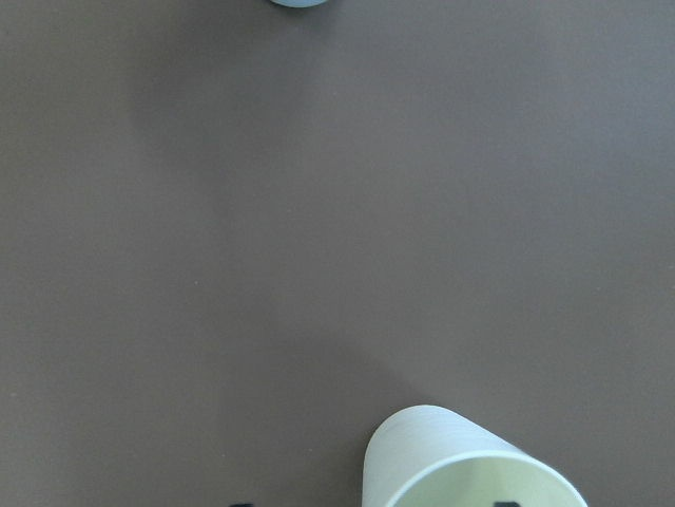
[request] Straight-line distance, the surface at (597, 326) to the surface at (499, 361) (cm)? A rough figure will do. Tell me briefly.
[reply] Straight line: 5 cm.
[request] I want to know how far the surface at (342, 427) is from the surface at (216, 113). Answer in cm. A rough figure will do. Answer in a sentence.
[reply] The distance is about 16 cm.
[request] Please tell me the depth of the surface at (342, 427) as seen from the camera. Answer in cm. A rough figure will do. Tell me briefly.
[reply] Somewhere near 23 cm.
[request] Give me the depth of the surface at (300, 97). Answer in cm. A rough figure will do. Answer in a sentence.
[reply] I'd estimate 23 cm.
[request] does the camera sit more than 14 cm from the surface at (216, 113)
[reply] yes
